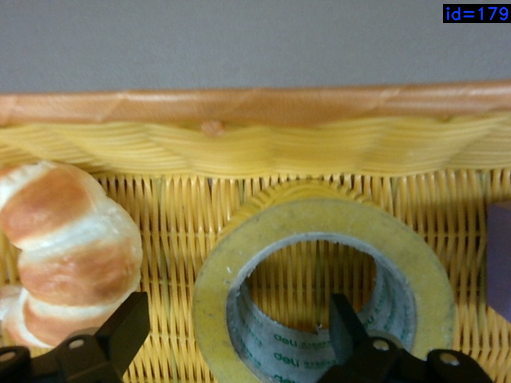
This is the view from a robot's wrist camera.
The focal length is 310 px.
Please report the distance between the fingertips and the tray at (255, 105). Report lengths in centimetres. 11.0
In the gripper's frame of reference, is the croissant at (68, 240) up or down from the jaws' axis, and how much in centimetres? up 4.5
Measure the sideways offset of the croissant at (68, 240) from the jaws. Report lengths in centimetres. left 7.2
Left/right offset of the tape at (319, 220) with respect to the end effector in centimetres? right 3.5
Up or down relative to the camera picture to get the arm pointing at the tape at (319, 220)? up
